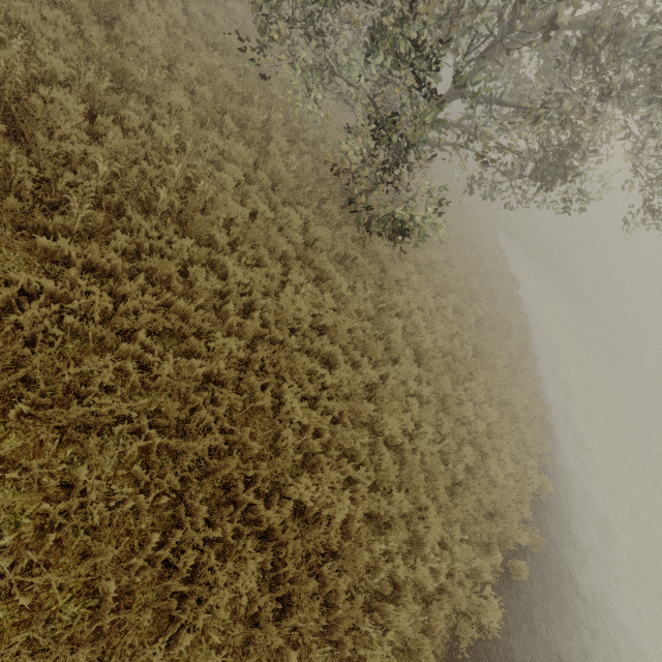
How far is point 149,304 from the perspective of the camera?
483cm

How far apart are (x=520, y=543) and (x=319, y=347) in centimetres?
738

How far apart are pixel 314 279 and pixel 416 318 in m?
3.85

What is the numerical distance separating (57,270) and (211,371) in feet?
8.20

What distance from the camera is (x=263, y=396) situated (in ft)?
18.7

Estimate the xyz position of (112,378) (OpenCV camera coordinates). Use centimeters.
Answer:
(-292, 63, 441)

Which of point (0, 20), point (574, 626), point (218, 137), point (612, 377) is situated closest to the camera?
point (0, 20)

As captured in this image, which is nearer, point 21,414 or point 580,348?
point 21,414

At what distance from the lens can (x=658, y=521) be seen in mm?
22406

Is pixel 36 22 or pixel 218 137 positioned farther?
pixel 218 137

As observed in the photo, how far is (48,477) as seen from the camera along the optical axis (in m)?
3.57

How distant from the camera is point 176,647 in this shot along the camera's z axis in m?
3.49

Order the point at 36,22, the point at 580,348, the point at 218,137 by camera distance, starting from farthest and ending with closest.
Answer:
the point at 580,348
the point at 218,137
the point at 36,22

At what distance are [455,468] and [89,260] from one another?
863 centimetres

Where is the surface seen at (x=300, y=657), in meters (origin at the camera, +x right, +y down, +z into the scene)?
(-0.40, 4.30, 4.36)

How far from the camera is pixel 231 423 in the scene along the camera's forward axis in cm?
512

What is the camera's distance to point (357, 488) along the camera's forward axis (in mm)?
6066

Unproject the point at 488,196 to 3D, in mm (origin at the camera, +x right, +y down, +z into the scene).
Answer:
(5972, -5110, 12531)

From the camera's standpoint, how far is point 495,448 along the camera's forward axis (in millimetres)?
10406

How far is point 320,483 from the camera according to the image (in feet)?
18.2

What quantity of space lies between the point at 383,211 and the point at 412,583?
724cm
